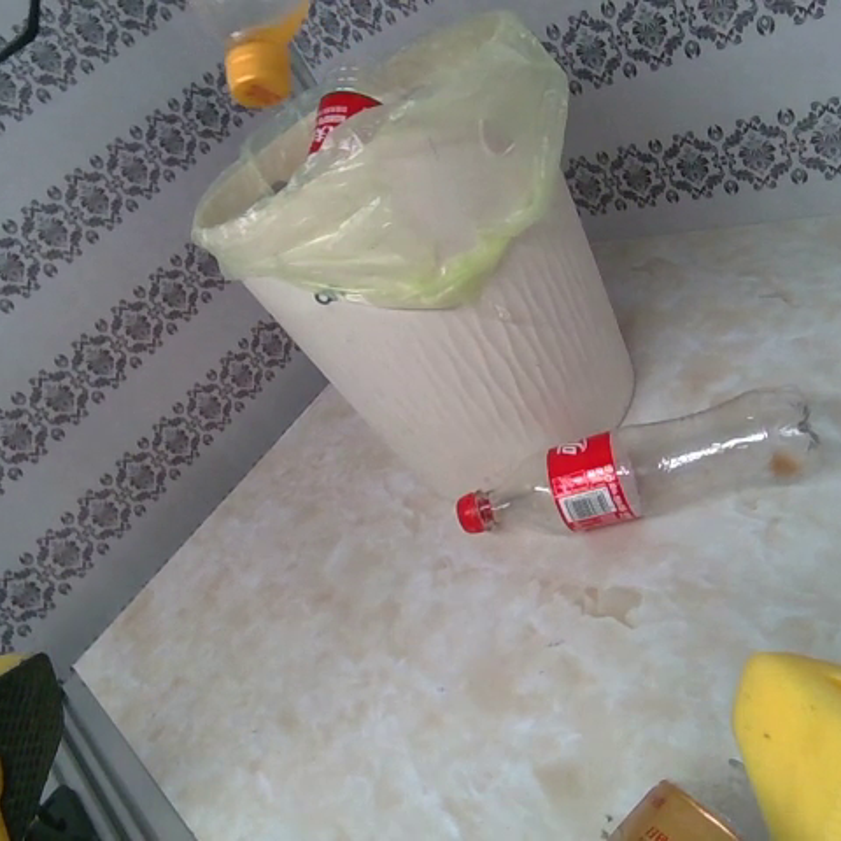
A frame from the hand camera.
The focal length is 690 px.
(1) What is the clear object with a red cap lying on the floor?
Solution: It is an empty plastic drink bottle.
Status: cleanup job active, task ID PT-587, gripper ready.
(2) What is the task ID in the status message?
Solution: PT-587
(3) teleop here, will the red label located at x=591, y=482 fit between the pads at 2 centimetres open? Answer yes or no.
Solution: No
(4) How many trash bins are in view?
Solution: One
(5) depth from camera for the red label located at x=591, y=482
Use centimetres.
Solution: 45.4 centimetres
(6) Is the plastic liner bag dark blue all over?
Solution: No, it's pale green.
